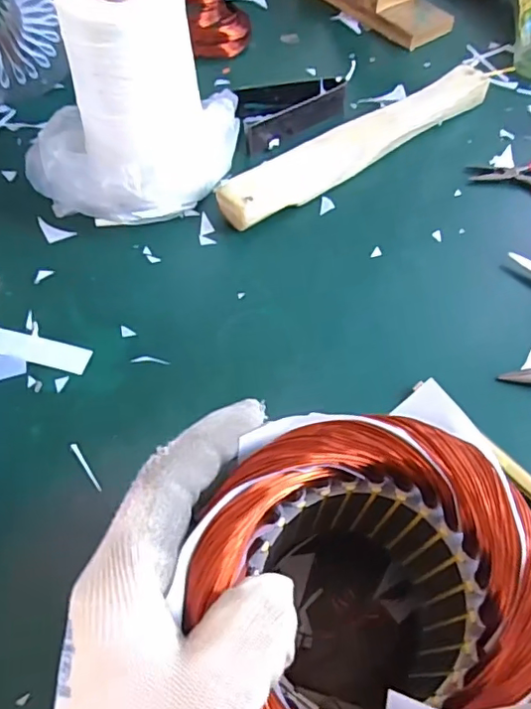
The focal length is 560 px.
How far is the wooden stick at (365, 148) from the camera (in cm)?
53.8
